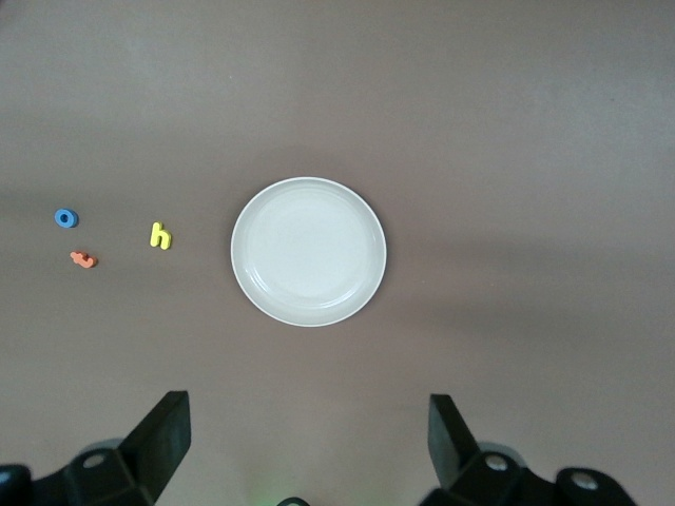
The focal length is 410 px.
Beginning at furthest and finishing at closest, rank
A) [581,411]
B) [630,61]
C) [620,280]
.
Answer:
[581,411] > [620,280] > [630,61]

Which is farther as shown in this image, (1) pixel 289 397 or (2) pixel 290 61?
(1) pixel 289 397

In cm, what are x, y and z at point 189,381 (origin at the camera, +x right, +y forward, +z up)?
(-22.5, 60.5, -18.8)

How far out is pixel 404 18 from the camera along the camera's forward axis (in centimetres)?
46.8

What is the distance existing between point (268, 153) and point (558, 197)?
373mm

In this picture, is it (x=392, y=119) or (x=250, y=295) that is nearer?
(x=392, y=119)

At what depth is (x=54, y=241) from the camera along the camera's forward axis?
21.74 inches

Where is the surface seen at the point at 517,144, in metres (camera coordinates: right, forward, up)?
(0.219, 0.502, 0.136)

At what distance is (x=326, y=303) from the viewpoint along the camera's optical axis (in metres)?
0.558

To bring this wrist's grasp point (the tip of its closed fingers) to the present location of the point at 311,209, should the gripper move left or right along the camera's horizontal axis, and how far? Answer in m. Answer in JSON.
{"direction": "left", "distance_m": 0.026}

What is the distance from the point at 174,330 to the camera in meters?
0.583

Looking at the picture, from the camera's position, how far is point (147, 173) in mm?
524

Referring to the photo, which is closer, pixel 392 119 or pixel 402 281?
pixel 392 119

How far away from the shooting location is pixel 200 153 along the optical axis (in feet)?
1.690

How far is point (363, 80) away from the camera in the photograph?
0.487 m

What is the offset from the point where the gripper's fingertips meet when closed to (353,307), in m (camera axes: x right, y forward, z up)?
(0.029, 0.384, -0.011)

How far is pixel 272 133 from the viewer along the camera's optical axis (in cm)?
50.6

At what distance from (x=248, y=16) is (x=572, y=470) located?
1.722ft

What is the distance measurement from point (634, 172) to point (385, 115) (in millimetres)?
321

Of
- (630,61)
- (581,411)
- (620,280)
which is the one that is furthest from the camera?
(581,411)

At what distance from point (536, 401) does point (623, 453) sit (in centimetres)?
16.8

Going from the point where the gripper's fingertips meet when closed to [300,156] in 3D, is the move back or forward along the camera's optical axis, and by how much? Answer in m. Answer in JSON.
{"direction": "forward", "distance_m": 0.349}

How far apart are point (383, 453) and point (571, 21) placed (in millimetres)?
632

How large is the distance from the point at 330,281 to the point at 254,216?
13.2 centimetres

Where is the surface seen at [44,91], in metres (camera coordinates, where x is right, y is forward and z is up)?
(-0.366, 0.501, 0.203)

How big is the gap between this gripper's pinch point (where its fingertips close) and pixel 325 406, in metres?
0.476

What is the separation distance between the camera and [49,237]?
55.1 cm
